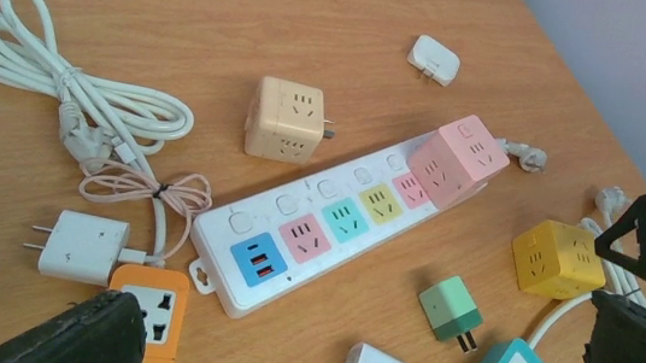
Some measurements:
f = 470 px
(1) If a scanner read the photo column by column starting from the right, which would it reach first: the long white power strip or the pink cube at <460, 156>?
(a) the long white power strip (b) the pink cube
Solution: b
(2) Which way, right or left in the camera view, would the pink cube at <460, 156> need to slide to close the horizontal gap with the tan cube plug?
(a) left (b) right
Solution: a
